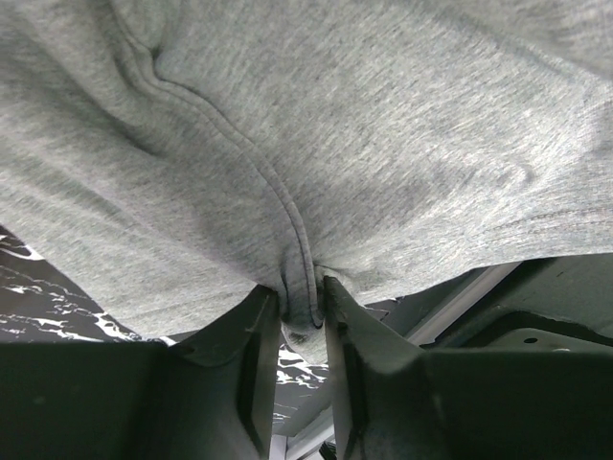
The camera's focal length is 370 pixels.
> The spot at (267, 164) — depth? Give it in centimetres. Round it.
Close to 12 cm.
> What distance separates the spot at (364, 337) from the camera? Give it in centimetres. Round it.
Estimated at 8 cm.
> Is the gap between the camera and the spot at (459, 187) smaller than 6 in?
Yes.
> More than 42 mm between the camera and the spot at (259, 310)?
Yes.
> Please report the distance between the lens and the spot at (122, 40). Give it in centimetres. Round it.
Close to 10 cm.
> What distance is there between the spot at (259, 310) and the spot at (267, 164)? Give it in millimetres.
Somewhere around 49 mm.
